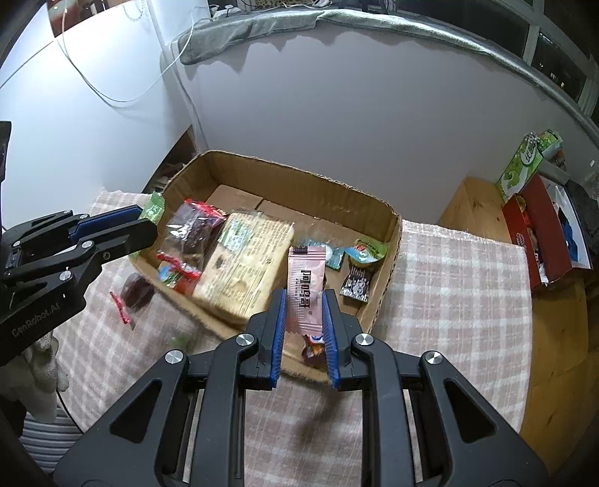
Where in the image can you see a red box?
(539,232)

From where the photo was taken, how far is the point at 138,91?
1.326 ft

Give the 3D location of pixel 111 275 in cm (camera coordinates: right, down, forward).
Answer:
(-28.8, 5.8, 25.9)

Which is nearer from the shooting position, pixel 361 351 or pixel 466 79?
pixel 361 351

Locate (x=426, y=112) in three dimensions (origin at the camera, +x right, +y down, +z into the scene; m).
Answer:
(0.337, -0.334, 0.488)

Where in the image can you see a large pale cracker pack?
(243, 262)

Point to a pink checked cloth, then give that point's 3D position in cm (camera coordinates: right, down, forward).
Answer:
(449, 270), at (17.5, 3.9, 22.9)

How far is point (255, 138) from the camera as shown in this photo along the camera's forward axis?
0.704 meters

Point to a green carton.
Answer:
[522, 169]

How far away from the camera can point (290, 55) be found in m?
0.440

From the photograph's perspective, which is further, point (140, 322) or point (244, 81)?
point (244, 81)

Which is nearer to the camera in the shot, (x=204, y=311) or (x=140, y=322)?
(x=204, y=311)

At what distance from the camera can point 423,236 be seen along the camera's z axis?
253mm

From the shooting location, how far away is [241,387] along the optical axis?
6.0cm

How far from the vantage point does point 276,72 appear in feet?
1.606

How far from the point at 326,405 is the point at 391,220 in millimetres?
191

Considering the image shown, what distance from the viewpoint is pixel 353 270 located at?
22.4 centimetres

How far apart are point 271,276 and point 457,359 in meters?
0.217

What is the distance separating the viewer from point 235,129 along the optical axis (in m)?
0.680

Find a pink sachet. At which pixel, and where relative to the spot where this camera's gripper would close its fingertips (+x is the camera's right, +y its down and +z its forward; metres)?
(305, 289), offset (0.002, -0.008, -0.006)

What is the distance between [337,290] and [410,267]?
8.8 cm

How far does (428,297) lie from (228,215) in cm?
24.2

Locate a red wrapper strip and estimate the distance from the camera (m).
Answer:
(131, 296), 0.217 m
